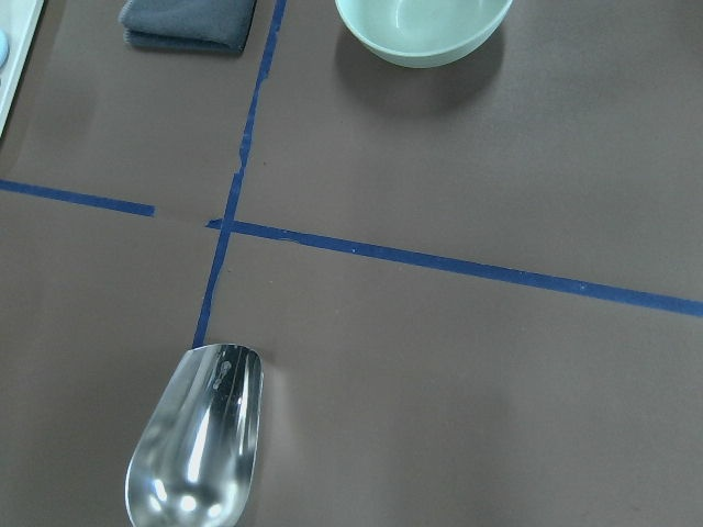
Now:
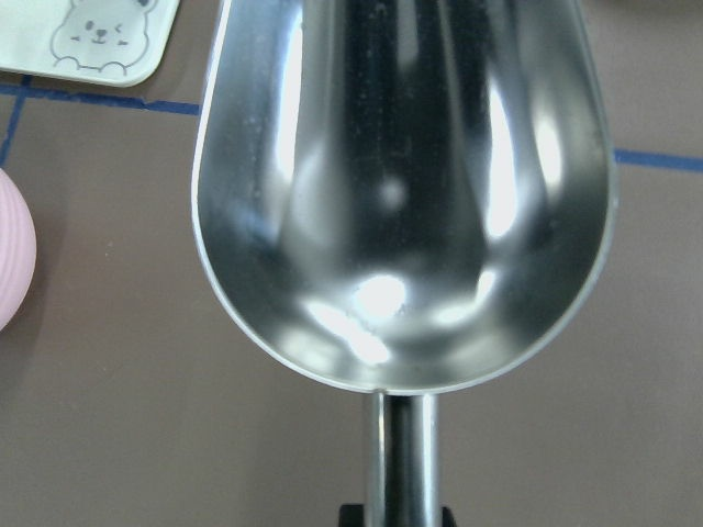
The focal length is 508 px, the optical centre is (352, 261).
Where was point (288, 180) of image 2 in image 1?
out of view
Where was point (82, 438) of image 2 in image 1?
out of view
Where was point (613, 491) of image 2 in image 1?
out of view
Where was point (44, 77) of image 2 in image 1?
out of view
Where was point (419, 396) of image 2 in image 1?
out of view
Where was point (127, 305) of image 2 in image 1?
out of view
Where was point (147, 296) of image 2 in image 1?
out of view
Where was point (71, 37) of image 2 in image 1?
out of view
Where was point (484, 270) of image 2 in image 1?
out of view
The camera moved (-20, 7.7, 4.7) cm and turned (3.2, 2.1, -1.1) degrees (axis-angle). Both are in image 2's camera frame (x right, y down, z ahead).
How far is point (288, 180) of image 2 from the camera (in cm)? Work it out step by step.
Same point in image 1: out of view, so can't triangulate
Depth ≈ 15.7 cm
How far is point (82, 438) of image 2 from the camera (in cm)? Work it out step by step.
Same point in image 1: out of view, so can't triangulate
Depth ≈ 39.1 cm
